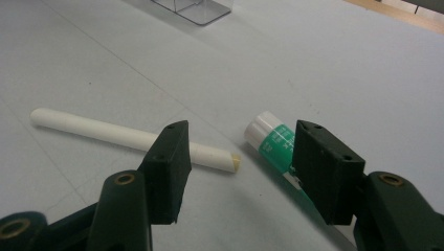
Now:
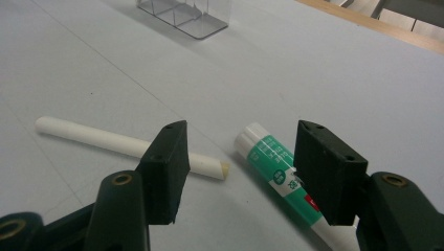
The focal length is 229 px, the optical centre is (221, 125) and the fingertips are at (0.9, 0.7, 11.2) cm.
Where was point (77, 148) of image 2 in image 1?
[76, 141]
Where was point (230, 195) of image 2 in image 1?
[242, 188]
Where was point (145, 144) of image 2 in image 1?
[149, 136]
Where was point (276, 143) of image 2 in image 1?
[291, 133]
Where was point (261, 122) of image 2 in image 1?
[272, 111]
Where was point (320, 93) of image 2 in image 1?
[331, 80]
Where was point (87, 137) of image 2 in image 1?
[87, 129]
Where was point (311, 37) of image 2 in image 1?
[318, 22]
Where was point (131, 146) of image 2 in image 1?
[134, 139]
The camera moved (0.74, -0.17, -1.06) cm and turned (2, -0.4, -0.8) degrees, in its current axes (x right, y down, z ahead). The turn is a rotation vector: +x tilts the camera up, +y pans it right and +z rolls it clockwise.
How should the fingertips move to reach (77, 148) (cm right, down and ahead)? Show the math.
Match in image 1: (76, 141)
Lens distortion: small
Corrected for the turn = (76, 141) rotated by (-2, 0.4, 0.8) degrees = (78, 147)
Shift in x = 78 - 77 = 1 px, too small to triangulate
Estimated depth ≈ 16.8 cm
Right of the camera = (x - centre x) * depth / focal length = (77 - 221) * 16.8 / 229 = -10.6 cm
Down from the camera = (y - centre y) * depth / focal length = (148 - 125) * 16.8 / 229 = 1.7 cm
From the fingertips = (right, down, depth) - fingertips = (-10.6, 1.7, 16.8) - (0.9, 0.7, 11.2) = (-11.5, 1.0, 5.6) cm
Would the fingertips close on that exact spot? no
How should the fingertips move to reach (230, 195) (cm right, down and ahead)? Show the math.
Match in image 1: (242, 188)
Lens distortion: small
Corrected for the turn = (242, 188) rotated by (-2, 0.4, 0.8) degrees = (243, 197)
Shift in x = 243 - 230 = 13 px
Pixels from centre = 243 - 221 = 22 px
Depth = (focal length * move right - pixels from centre * move ahead) / shift = (229 * 0.74 - 22 * (-1.06)) / 13 = (169.46 - (-23.32)) / 13 = 192.78 / 13 = 14.8 cm
Right of the camera = (x - centre x) * depth / focal length = (230 - 221) * 14.8 / 229 = 0.6 cm
Down from the camera = (y - centre y) * depth / focal length = (195 - 125) * 14.8 / 229 = 4.5 cm
From the fingertips = (right, down, depth) - fingertips = (0.6, 4.5, 14.8) - (0.9, 0.7, 11.2) = (-0.3, 3.8, 3.6) cm
Would the fingertips close on that exact spot? no
